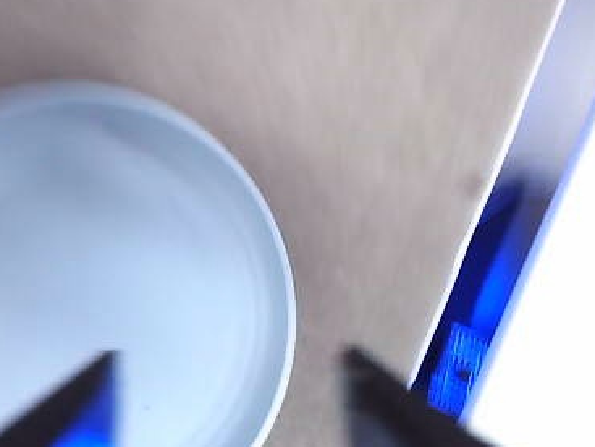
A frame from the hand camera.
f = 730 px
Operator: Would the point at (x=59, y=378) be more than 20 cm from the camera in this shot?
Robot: yes
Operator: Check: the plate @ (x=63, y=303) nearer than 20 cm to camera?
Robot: no
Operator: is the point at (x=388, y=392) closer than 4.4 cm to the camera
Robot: no
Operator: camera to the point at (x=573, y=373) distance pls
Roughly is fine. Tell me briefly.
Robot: Looks like 33 cm.
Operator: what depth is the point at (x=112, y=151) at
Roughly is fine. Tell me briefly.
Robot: Looks like 34 cm.
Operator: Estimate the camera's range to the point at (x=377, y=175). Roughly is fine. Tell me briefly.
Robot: Approximately 34 cm.
